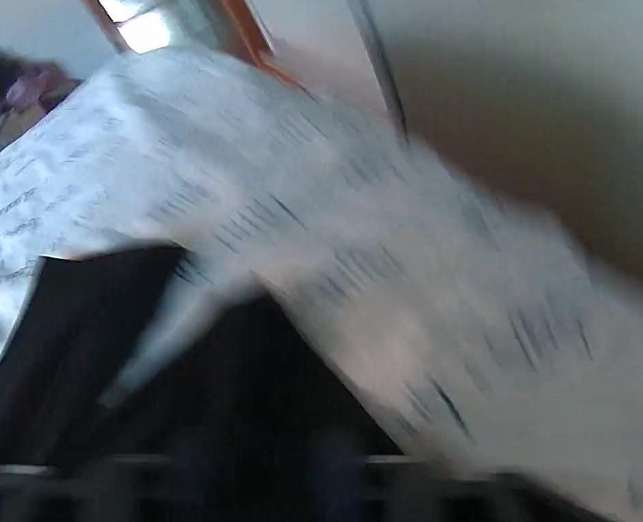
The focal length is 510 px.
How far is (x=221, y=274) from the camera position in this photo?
25.6 centimetres

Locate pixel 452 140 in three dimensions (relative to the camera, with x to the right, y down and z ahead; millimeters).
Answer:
(215, -200, 798)

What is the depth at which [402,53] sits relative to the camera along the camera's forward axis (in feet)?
2.524

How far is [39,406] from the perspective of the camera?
0.720ft

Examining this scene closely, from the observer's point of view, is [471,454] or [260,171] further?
[260,171]

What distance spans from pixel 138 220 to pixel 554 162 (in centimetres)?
48.8

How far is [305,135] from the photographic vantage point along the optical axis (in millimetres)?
311

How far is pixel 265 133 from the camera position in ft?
1.089

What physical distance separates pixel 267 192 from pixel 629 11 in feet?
1.162

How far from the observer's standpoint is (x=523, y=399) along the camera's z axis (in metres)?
0.149

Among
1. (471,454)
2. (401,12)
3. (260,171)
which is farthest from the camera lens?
(401,12)

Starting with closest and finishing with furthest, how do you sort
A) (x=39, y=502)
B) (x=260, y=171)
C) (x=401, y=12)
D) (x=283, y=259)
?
(x=39, y=502) → (x=283, y=259) → (x=260, y=171) → (x=401, y=12)

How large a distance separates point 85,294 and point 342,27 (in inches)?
31.92

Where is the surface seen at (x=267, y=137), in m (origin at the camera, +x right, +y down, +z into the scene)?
(-0.034, -0.082, 0.328)

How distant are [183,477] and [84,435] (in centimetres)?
15.1

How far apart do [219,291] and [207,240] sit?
44mm

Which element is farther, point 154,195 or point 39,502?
point 154,195

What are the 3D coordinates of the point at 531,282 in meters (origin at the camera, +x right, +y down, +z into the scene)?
(0.078, 0.006, 0.178)

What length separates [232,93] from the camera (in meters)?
0.398

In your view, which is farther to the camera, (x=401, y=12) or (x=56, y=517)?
(x=401, y=12)

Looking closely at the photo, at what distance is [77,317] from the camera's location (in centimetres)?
26.5

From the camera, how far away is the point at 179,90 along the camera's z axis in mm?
444
